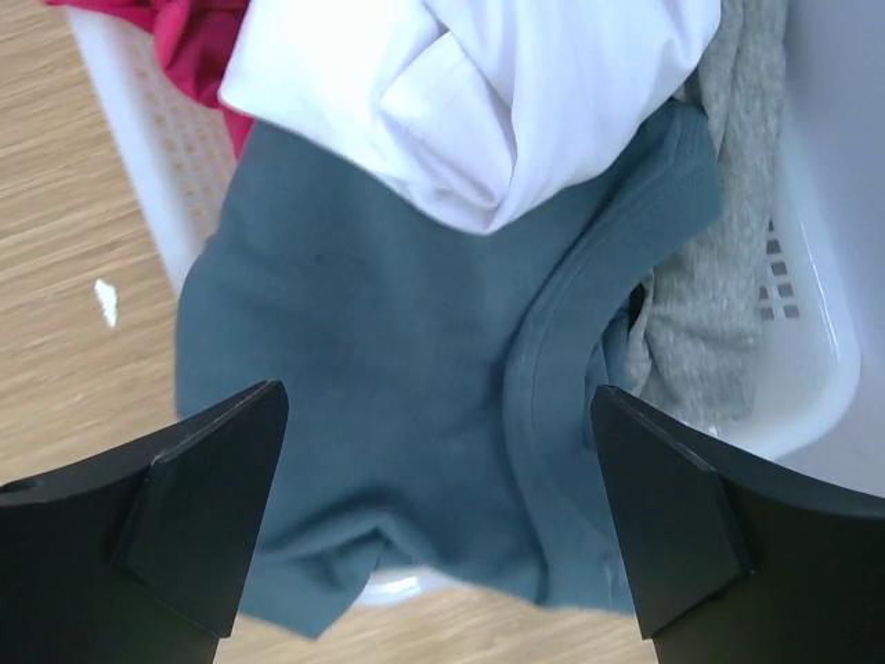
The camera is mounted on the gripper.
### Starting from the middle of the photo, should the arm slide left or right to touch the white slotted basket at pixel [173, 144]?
Left

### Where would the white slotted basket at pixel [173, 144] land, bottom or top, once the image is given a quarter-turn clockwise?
Top

